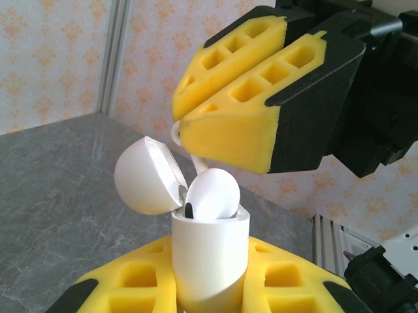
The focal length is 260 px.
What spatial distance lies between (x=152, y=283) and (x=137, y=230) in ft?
1.338

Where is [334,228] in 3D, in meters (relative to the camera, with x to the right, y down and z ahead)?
(0.338, 0.187, 0.673)

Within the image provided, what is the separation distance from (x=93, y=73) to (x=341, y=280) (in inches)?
32.57

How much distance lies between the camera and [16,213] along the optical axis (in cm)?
40.1

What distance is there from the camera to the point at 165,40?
2.306 feet

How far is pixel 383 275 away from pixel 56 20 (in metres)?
0.782

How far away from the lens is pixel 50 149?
56.5 centimetres

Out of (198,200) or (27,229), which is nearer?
(198,200)

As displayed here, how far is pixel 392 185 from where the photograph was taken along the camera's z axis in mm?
616

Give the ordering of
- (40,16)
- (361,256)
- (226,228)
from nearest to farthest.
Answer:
(226,228), (361,256), (40,16)

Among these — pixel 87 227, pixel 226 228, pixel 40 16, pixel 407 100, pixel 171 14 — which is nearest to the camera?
pixel 226 228

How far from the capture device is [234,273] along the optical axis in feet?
0.204

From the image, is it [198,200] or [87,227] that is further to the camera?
[87,227]

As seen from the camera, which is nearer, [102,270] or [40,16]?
[102,270]

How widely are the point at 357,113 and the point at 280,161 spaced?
4.7 centimetres

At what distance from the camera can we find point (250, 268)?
66 mm

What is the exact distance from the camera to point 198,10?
64.6cm

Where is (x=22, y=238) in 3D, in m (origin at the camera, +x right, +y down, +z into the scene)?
(-0.265, 0.118, 0.369)

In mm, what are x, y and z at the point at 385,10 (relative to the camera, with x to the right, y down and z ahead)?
(76, -62, 108)

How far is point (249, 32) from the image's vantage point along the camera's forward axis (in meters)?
0.122

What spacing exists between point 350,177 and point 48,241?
0.661m

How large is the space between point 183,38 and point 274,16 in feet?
2.053

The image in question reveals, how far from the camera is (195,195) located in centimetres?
6.8
